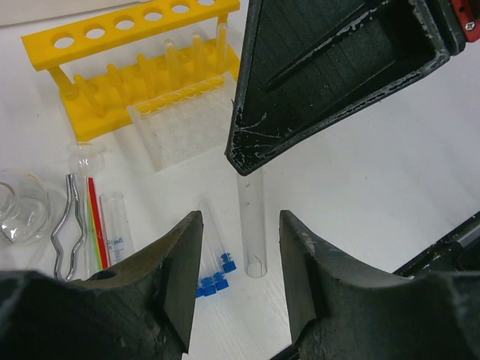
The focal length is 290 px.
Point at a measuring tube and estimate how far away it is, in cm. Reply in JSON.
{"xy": [250, 185], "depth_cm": 34.8}
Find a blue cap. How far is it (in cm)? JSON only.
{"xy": [229, 265], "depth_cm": 30.2}
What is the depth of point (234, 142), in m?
0.115
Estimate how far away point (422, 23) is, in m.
0.081
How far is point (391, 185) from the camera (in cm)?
36.9
